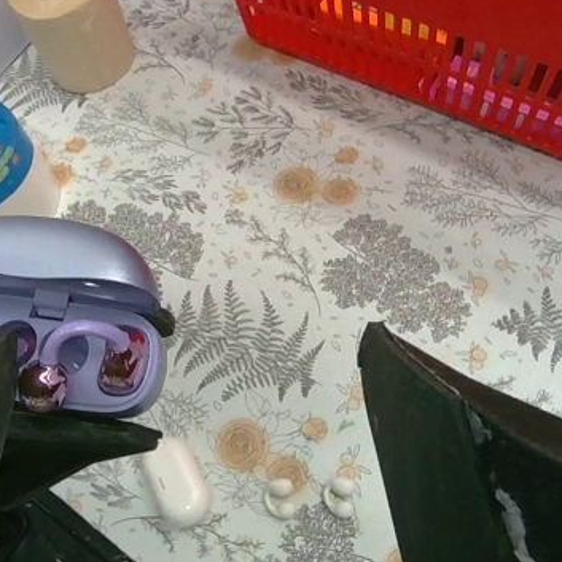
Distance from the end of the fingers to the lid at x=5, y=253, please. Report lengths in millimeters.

About 49 millimeters from the lid at x=5, y=253.

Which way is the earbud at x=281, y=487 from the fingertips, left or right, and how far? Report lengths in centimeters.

6.3 centimeters to the right to line up with the earbud at x=281, y=487.

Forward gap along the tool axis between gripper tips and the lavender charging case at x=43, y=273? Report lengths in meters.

Approx. 0.013 meters.

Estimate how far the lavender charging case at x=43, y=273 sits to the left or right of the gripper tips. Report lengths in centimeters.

Roughly 3.5 centimeters to the left for the lavender charging case at x=43, y=273.

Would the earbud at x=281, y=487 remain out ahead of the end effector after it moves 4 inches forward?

no

